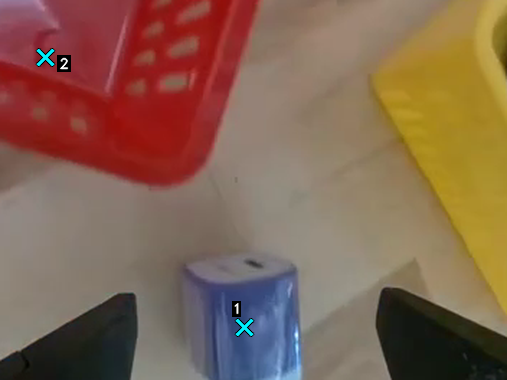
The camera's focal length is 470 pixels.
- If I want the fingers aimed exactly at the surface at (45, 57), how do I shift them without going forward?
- left by 55 mm, up by 57 mm
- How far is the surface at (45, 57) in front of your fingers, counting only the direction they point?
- 30 mm
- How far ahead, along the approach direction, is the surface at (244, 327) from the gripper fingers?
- 13 mm
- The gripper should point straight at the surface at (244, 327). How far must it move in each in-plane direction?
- left by 4 mm, down by 11 mm
